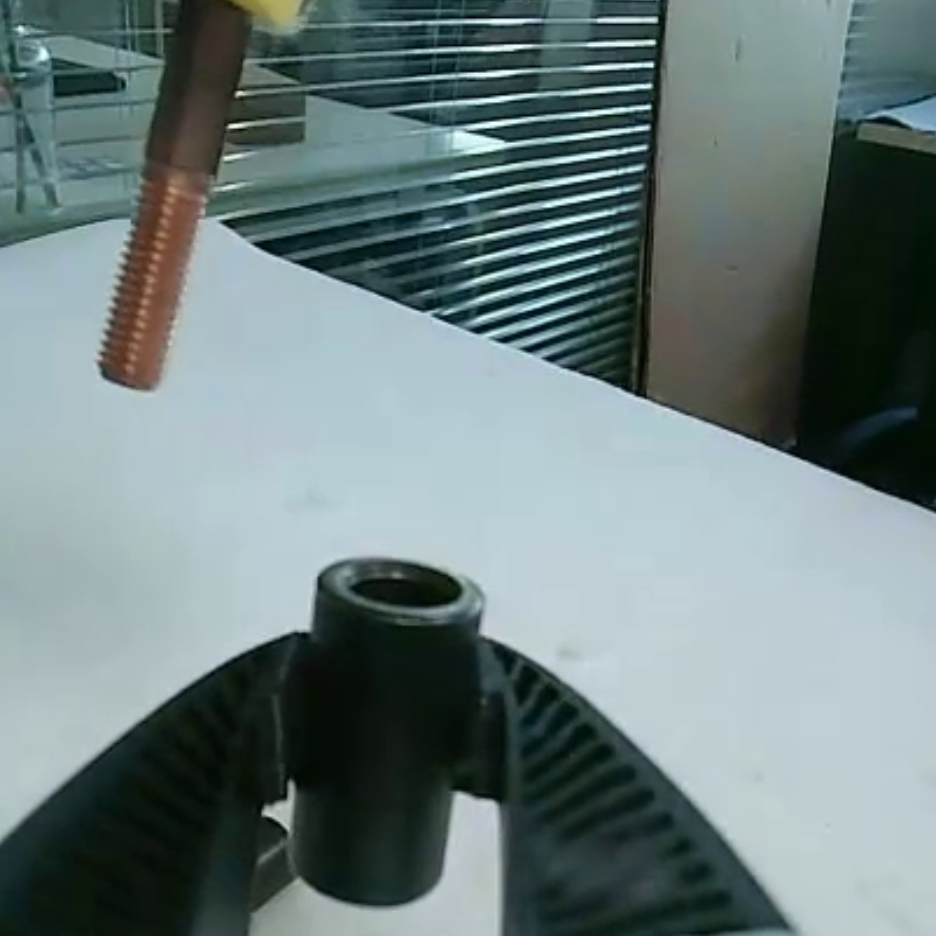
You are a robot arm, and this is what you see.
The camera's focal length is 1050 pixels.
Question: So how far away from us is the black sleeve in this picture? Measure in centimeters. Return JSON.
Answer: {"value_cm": 12.1}

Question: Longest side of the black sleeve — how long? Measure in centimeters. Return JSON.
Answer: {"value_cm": 4.2}

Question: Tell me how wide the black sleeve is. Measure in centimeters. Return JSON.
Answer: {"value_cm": 2.2}

